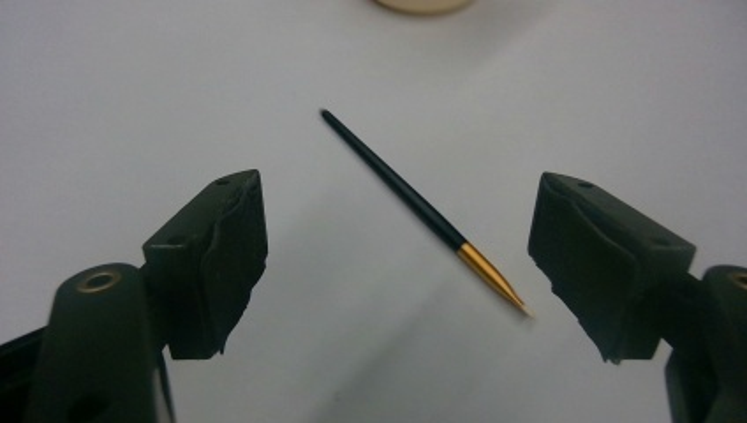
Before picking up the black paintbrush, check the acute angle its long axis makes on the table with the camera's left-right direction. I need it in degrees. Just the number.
47
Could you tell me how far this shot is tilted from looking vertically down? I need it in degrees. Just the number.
29
